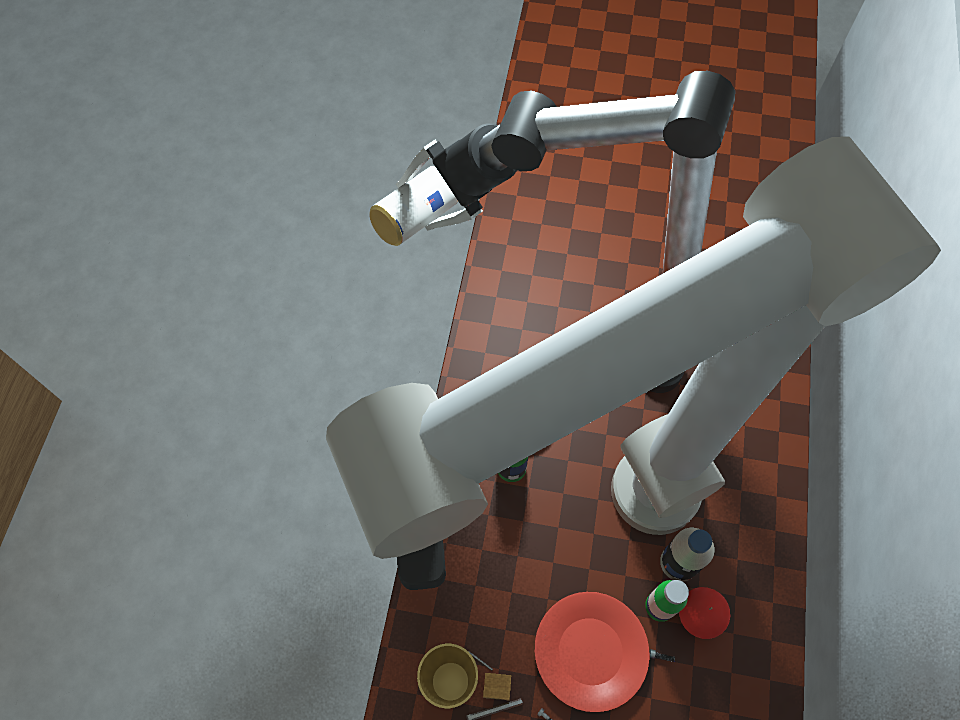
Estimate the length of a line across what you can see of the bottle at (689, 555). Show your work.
True size ≈ 5.4 cm
Endpoints: (673, 539), (702, 568)
Apparent size = √((702 - 673)² + (568 - 539)²) = 41 px
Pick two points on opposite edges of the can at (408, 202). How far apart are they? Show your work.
True size ≈ 6.4 cm
Endpoints: (398, 188), (424, 226)
Apparent size = √((424 - 398)² + (226 - 188)²) = 46 px
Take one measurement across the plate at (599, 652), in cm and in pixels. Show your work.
True size ≈ 16.0 cm
Endpoints: (535, 652), (648, 652)
Apparent size = 648 - 535 = 113 px
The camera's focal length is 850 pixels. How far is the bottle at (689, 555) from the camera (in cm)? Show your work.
Depth = focal length · true size / apparent size = 850 · 5.4 / 41 = 112.0 cm
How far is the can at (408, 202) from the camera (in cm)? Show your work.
Depth = focal length · true size / apparent size = 850 · 6.4 / 46 = 118.3 cm
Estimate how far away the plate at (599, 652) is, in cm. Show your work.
Depth = focal length · true size / apparent size = 850 · 16.0 / 113 = 120.4 cm
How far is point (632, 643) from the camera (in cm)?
121.1
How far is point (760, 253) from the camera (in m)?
0.66
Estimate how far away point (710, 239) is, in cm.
151.3
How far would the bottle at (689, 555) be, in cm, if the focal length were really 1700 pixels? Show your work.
Depth = focal length · true size / apparent size = 1700 · 5.4 / 41 = 223.9 cm
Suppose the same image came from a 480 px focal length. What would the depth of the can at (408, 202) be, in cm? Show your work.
Depth = focal length · true size / apparent size = 480 · 6.4 / 46 = 66.8 cm
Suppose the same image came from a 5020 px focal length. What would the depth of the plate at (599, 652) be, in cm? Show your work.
Depth = focal length · true size / apparent size = 5020 · 16.0 / 113 = 710.8 cm
